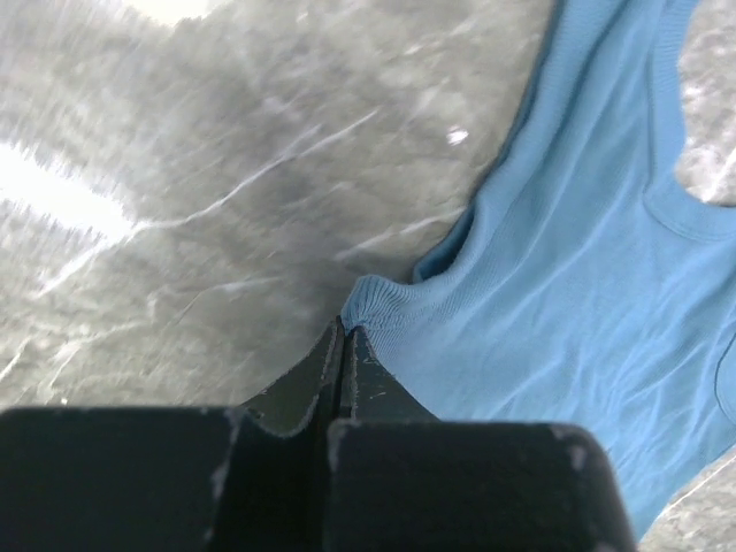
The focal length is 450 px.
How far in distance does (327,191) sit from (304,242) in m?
0.021

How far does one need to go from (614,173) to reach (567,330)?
0.083m

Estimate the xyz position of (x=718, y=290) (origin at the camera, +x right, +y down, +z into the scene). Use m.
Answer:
(0.203, 0.007, 0.257)

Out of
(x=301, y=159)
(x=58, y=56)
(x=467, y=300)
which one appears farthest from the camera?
(x=467, y=300)

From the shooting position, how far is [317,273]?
0.180m

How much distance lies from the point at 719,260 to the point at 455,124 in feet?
0.604

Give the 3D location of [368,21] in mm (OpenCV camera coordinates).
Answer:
(1, -85, 147)

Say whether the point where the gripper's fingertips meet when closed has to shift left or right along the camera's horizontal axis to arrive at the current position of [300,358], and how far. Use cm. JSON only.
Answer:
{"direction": "left", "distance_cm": 2.2}

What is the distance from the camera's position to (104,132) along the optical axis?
13.7 centimetres

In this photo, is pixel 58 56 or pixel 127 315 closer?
pixel 58 56

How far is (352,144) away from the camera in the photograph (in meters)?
0.163

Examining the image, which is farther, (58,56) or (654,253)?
(654,253)

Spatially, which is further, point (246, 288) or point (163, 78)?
point (246, 288)

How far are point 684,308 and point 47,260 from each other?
31.0 centimetres

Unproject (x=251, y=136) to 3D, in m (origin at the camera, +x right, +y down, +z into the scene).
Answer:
(-0.039, -0.048, 0.151)

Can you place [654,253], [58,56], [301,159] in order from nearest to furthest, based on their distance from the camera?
[58,56] → [301,159] → [654,253]

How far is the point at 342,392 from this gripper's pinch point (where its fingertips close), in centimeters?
5.8

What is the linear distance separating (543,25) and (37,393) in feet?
0.762

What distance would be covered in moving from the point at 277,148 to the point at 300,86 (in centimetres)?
2.2

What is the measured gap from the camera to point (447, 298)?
0.199 m

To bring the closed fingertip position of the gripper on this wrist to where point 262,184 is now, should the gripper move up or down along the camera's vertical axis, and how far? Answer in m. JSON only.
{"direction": "up", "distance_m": 0.051}

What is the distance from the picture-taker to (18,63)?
0.124 meters

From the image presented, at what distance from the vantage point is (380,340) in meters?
0.197

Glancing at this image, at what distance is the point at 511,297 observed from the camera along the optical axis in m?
0.211

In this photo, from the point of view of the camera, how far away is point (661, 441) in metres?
0.307

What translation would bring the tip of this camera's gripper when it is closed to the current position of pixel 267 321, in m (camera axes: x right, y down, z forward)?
(-0.034, -0.001, 0.032)

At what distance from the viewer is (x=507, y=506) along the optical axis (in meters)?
0.030
